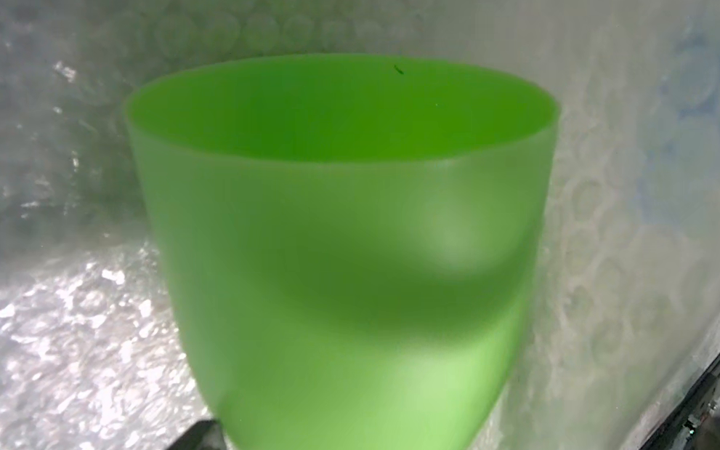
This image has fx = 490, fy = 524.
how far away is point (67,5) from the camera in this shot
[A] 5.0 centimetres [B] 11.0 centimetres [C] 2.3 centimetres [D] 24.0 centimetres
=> B
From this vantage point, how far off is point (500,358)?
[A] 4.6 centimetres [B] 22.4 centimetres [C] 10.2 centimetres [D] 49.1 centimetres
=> C
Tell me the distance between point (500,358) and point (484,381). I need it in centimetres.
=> 0.6 centimetres
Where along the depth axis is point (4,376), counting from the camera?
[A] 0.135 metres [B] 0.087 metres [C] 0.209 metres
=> A
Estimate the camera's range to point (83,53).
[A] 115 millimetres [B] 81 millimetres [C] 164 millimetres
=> A
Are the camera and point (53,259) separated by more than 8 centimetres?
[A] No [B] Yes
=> B
